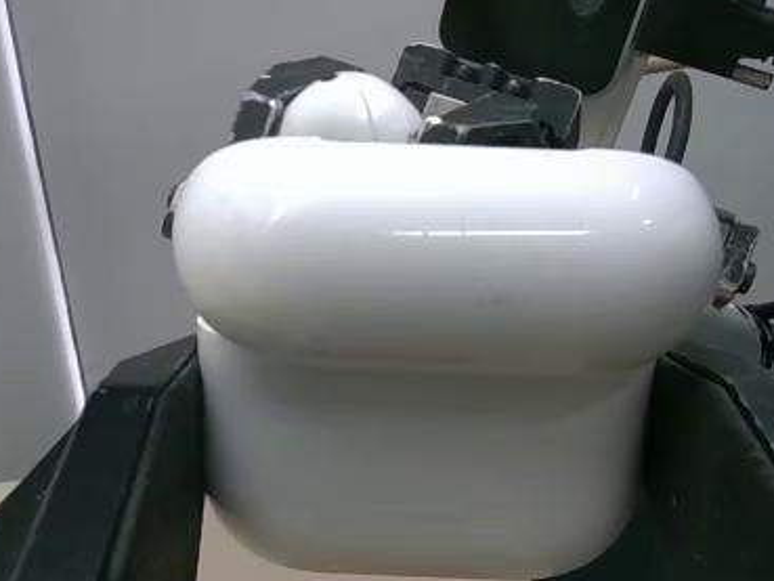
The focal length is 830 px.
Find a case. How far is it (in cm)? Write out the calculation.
Pixel: (445, 363)
Edge pixels: (198, 349), (653, 369)
Size in pixels = sqrt((653 - 198)**2 + (369 - 349)**2) = 455 px
Physical size ~ 4.7 cm
Distance = focal length * physical size / size in pixels = 830 * 4.7 / 455 = 8.6 cm
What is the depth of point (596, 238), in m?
0.072
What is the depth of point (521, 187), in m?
0.074
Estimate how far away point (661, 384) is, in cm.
8.8
